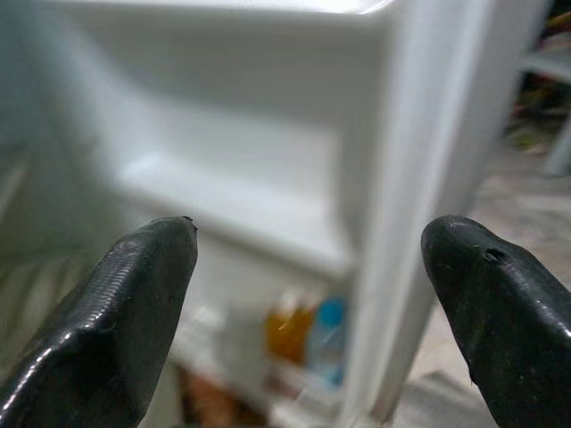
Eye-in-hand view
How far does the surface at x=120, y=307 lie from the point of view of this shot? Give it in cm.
6.1 cm

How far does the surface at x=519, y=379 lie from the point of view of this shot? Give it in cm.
6.6 cm

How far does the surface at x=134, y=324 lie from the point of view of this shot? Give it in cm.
6.5 cm

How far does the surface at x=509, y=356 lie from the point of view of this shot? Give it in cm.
6.7 cm

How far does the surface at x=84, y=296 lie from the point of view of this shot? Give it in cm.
6.1 cm

